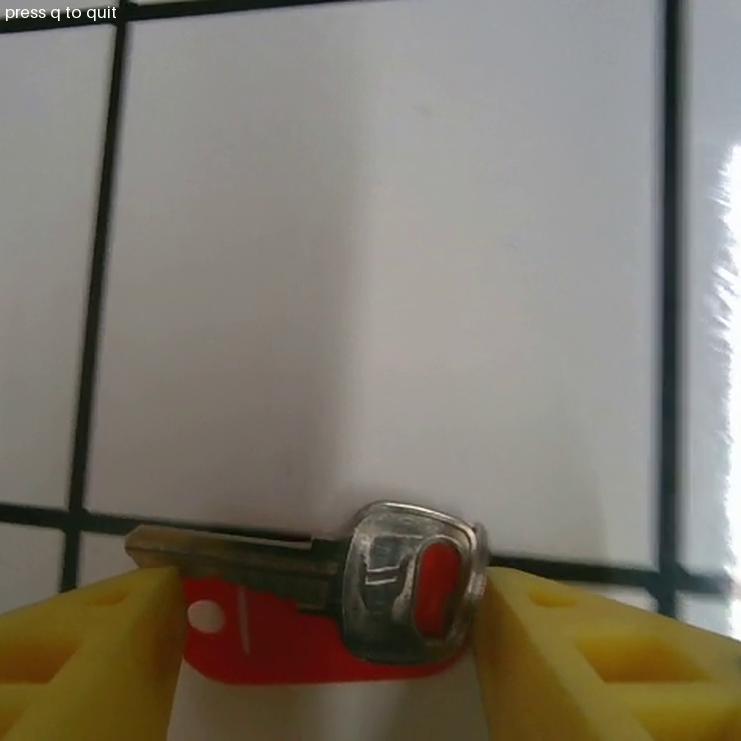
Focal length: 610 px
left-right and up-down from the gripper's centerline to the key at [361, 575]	0.2 inches to the right / 0.1 inches up
